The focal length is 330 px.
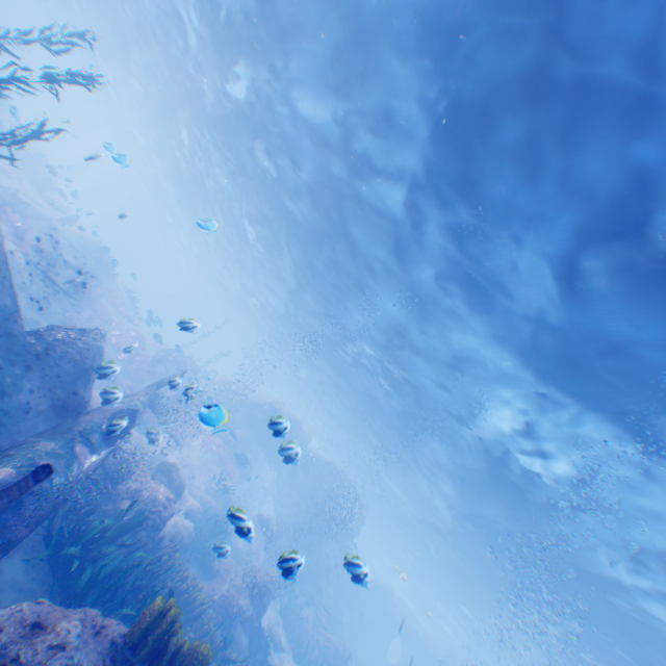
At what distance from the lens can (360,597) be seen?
28.6m

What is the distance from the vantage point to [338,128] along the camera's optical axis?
501 inches

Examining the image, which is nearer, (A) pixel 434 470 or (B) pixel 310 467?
(A) pixel 434 470

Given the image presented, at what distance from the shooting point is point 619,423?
9711mm

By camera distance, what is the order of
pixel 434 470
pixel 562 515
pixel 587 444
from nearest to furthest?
pixel 587 444 < pixel 562 515 < pixel 434 470

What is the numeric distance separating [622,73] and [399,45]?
564 cm

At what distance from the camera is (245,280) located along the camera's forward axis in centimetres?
3541

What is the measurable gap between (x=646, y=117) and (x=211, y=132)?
927 inches

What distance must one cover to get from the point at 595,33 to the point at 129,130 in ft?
173

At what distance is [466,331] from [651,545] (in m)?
9.11

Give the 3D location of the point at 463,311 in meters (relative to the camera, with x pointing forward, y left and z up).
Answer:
(12.41, -4.87, 0.79)

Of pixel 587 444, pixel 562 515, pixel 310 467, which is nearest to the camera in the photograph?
pixel 587 444

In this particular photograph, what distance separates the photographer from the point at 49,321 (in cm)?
1772

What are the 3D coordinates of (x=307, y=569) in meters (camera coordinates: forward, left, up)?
(25.20, 1.93, -17.92)

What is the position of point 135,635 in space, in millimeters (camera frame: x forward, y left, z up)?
(4539, 2688, -4121)

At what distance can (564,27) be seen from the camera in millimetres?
6445

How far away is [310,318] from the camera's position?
84.1ft

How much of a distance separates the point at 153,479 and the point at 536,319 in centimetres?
1241

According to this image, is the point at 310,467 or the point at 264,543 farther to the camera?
the point at 310,467

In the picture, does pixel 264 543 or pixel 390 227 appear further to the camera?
pixel 264 543

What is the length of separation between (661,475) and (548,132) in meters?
9.90

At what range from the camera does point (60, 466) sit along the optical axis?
232 inches

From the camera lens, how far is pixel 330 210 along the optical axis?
1600cm
